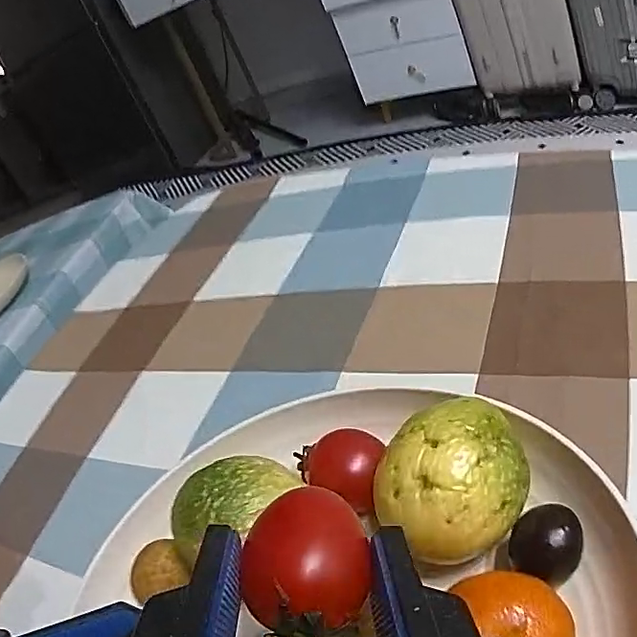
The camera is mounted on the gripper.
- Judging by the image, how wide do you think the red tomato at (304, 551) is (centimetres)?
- My estimate is 2.8 cm.
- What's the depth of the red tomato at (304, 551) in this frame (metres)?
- Estimated at 0.115 m.
